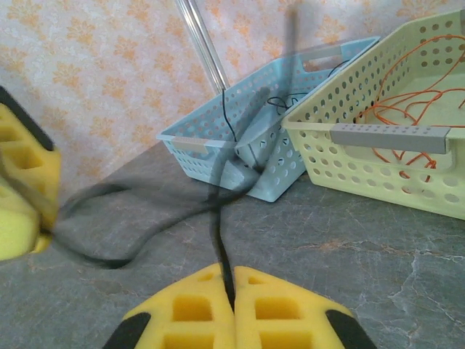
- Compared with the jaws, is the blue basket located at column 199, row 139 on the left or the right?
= left
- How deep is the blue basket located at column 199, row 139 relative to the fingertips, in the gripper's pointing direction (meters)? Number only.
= 0.237
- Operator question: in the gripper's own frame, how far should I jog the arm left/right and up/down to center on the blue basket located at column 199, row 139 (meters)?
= left by 0.041, down by 0.036
